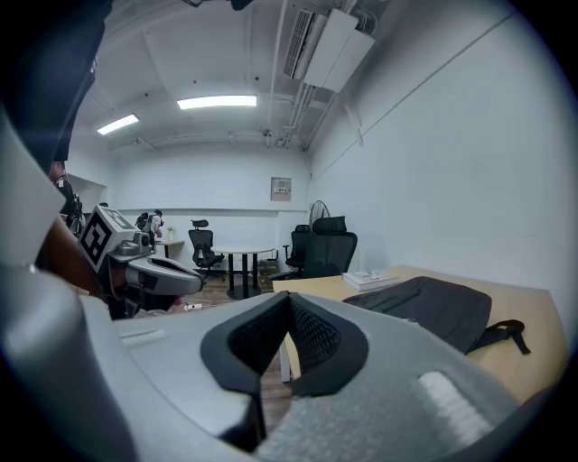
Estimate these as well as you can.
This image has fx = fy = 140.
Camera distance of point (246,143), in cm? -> About 276.9cm.
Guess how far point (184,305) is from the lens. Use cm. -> I'd estimate 134.7cm.
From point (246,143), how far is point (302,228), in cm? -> Roughly 230.6cm.
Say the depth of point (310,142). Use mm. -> About 2736mm from the camera.
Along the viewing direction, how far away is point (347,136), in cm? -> It's roughly 156.3cm from the lens.
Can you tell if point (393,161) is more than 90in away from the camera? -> No
